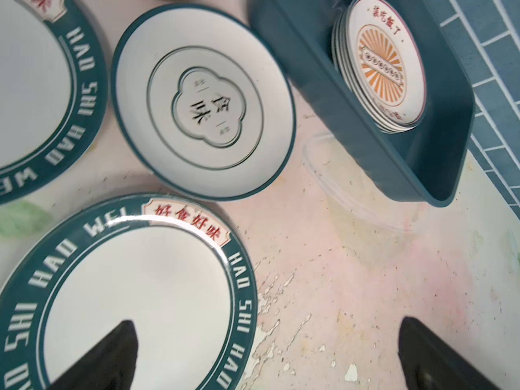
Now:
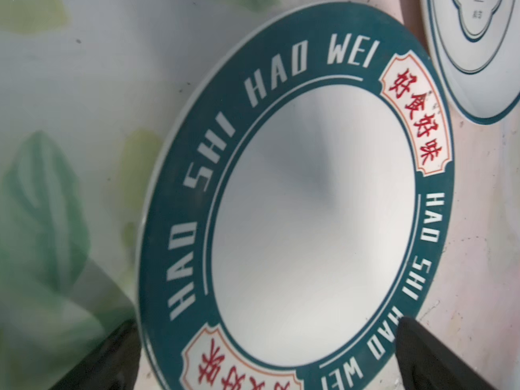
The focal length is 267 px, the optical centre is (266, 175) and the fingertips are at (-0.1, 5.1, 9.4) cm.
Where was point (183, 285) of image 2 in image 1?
out of view
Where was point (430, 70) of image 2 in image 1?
[175, 197]
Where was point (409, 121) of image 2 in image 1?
[185, 224]
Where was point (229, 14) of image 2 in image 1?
[22, 244]
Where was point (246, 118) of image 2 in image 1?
[42, 295]
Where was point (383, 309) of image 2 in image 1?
[225, 348]
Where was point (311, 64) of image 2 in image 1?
[79, 243]
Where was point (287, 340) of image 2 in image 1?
out of view
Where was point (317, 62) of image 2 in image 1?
[84, 240]
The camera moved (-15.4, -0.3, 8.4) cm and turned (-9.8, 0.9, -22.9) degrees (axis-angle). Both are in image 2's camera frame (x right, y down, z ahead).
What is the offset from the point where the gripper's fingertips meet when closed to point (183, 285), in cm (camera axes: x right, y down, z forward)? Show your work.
Same point in image 1: out of view, so can't triangulate
Depth by eye ~ 9.0 cm
Right of the camera ~ -2.8 cm
Down from the camera ~ 3.4 cm
Offset = (right, down, depth) - fingertips = (-2.8, 3.4, 9.0) - (-0.1, 5.1, 9.4) = (-2.7, -1.7, -0.4) cm
Between the fingers? maybe
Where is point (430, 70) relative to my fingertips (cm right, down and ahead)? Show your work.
Same point in image 1: (175, 197)
Lens distortion: small
Corrected for the turn = (175, 197) rotated by (9.8, -0.9, 22.9) degrees = (177, 114)
Parallax in x = 177 - 430 = -253 px
Pixels from centre = 177 - 266 = -89 px
Depth = (focal length * move right - pixels from centre * move ahead) / parallax = (267 * (-15.4) - (-89) * 8.4) / (-253) = (-4111.8 - (-747.6)) / (-253) = -3364.2 / (-253) = 13.3 cm
Right of the camera ~ 8.2 cm
Down from the camera ~ -4.9 cm
Offset = (right, down, depth) - fingertips = (8.2, -4.9, 13.3) - (-0.1, 5.1, 9.4) = (8.3, -10.0, 3.9) cm
Between the fingers? no
